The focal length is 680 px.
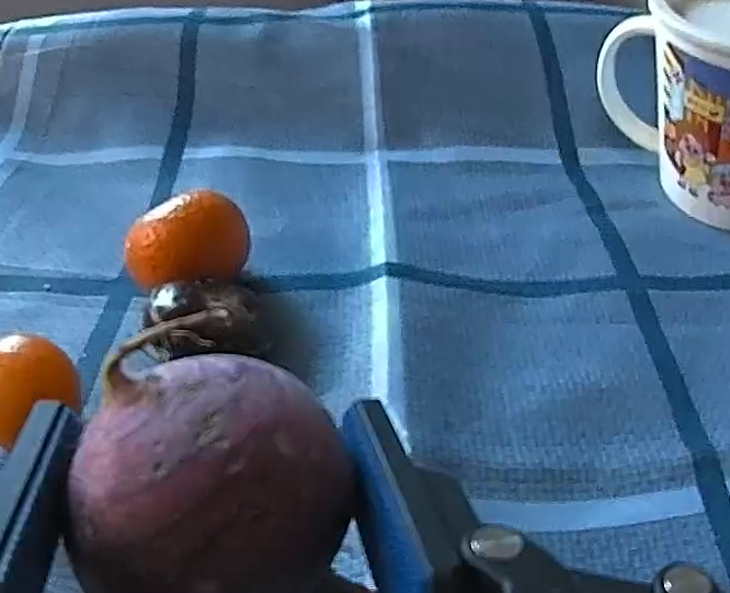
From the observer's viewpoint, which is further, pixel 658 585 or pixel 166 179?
pixel 166 179

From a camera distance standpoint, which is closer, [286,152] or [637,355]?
[637,355]

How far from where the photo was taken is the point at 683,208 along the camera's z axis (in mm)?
304

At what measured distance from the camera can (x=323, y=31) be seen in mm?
362

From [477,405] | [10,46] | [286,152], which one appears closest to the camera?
[477,405]

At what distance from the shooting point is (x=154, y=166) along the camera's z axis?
12.78 inches

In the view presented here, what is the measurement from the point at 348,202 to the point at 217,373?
21.1 cm

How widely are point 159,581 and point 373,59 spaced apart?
319mm

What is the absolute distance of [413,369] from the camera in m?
0.212

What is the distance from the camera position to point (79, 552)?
87 millimetres

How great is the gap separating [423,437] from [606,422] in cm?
6.3

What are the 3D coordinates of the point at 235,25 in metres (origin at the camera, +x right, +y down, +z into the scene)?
(-0.072, -0.159, 0.367)

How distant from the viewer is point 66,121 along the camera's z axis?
0.346m

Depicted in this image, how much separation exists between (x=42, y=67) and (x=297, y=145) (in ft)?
0.566

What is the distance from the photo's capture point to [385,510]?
0.302 ft

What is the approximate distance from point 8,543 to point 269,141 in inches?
11.50

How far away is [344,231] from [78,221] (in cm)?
12.5

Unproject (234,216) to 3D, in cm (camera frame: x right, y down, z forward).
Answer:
(-4.7, -2.9, 23.7)

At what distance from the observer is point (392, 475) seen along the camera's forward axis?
9.7 cm

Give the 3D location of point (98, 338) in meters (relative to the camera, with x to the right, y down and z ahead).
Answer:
(-0.098, 0.016, 0.234)

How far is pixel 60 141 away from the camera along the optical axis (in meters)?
0.339

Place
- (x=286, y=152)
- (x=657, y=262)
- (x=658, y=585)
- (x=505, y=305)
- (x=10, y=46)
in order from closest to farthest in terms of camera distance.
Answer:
(x=658, y=585)
(x=505, y=305)
(x=657, y=262)
(x=286, y=152)
(x=10, y=46)

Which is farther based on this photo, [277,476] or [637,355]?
[637,355]
